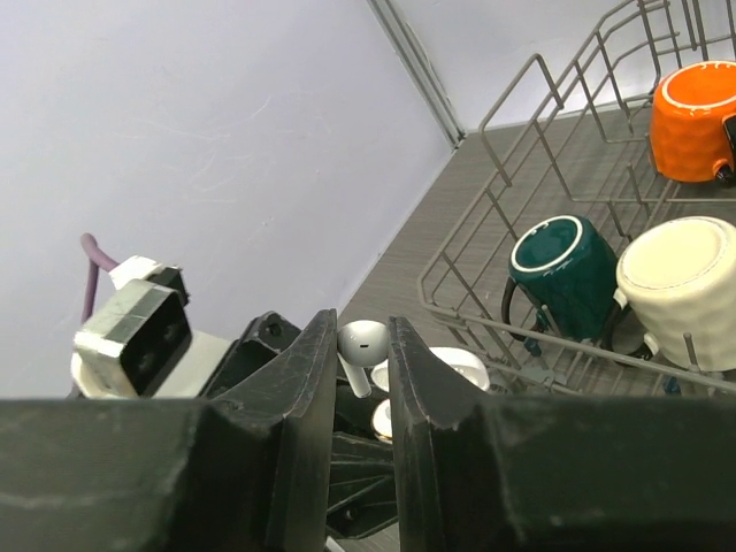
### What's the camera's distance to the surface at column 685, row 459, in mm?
Maybe 31 millimeters.

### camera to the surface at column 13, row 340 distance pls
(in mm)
532 millimeters.

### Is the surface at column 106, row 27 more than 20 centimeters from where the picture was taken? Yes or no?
Yes.

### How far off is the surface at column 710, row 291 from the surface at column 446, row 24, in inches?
That's roughly 26.1 inches.

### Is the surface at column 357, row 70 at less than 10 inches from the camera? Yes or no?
No.

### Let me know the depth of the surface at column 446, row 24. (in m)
About 0.775 meters from the camera.

